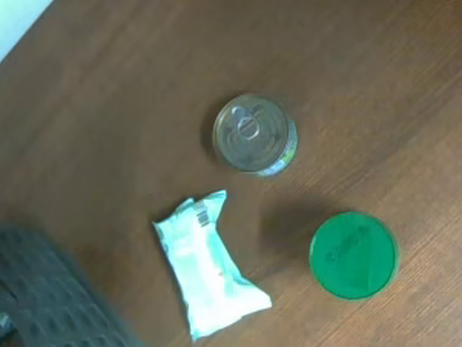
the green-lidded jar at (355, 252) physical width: 65 mm
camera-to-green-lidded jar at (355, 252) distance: 375 mm
